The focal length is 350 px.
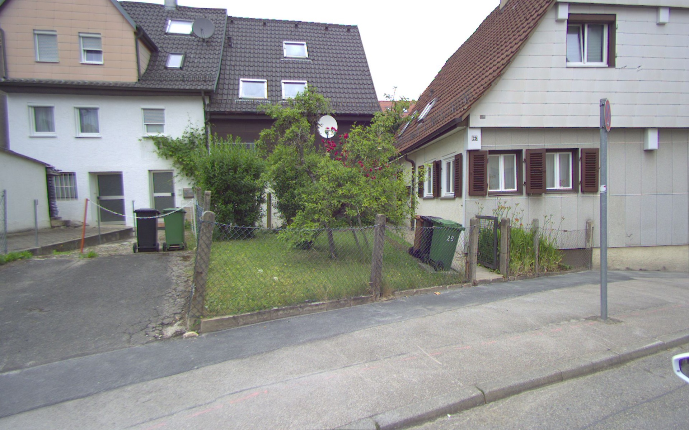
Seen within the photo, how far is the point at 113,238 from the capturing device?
9921 millimetres

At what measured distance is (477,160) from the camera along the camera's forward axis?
8573 millimetres

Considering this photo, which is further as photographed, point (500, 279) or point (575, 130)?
point (575, 130)

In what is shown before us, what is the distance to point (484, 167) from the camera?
347 inches

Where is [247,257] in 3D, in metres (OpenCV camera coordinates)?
(-1.90, 0.73, 6.71)

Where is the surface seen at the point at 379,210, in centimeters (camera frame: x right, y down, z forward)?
(59, -13, 645)

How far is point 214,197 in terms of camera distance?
8608 millimetres

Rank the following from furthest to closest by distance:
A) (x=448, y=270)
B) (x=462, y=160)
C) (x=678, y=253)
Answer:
(x=678, y=253)
(x=462, y=160)
(x=448, y=270)

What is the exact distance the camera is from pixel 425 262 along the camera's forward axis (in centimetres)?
657

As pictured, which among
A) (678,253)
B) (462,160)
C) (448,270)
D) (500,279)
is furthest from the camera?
(678,253)

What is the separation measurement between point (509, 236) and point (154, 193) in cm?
1299

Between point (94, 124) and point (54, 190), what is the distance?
288cm

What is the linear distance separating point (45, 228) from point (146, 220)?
4.51m

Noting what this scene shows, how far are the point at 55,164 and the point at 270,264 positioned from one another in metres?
12.2

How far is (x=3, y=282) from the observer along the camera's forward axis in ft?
15.4

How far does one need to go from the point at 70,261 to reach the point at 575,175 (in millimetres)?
10801

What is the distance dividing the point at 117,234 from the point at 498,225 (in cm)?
1081

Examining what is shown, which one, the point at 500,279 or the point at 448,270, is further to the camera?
the point at 500,279

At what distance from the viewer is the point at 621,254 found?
905cm

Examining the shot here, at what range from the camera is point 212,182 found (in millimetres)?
8520

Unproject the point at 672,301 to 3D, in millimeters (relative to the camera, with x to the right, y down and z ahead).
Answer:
(5400, 1333, 5860)

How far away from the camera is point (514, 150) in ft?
29.0
